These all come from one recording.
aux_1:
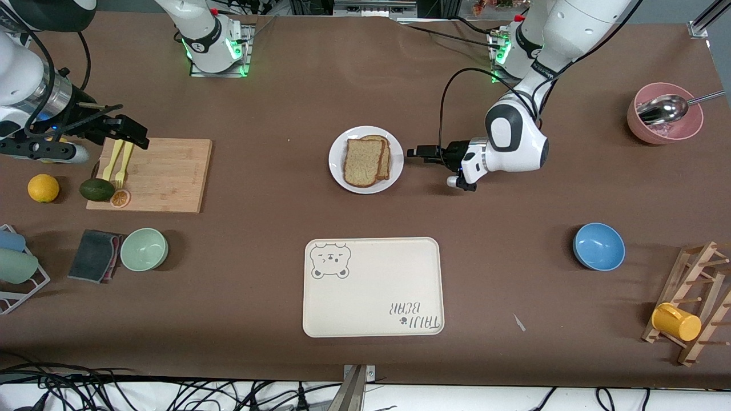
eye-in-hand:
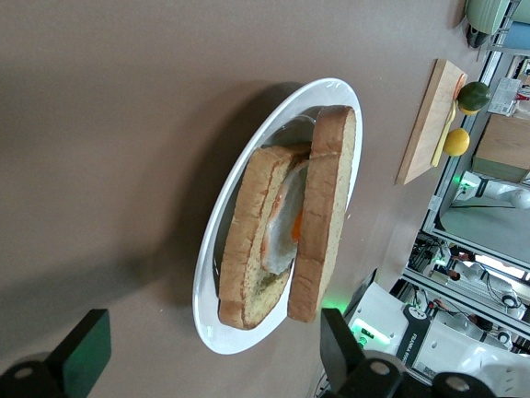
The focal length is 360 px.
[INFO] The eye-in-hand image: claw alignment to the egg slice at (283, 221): Right by 0.041 m / up by 0.028 m
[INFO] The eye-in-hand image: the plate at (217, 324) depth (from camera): 0.245 m
